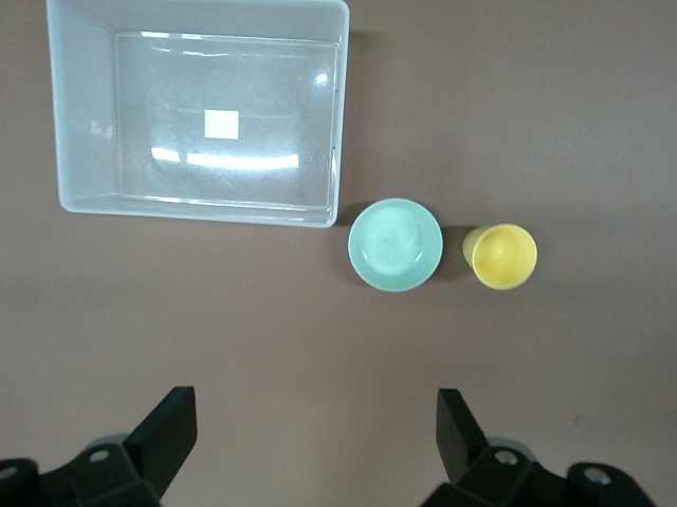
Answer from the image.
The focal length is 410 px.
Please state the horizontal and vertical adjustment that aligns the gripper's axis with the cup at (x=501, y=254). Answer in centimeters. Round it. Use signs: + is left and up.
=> [-22, 3]
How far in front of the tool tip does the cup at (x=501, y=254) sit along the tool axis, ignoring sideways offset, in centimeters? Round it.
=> 39
